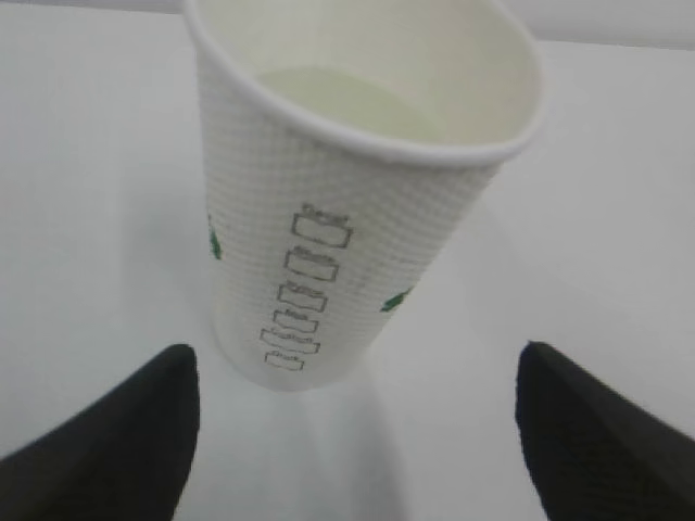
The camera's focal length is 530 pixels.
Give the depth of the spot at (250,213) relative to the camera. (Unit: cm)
11.6
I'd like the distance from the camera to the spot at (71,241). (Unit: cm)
20.6
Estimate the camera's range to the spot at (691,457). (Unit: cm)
7.3
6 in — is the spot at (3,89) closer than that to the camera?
No.
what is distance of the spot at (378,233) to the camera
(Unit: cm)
11.1
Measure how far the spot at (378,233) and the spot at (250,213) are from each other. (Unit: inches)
1.1
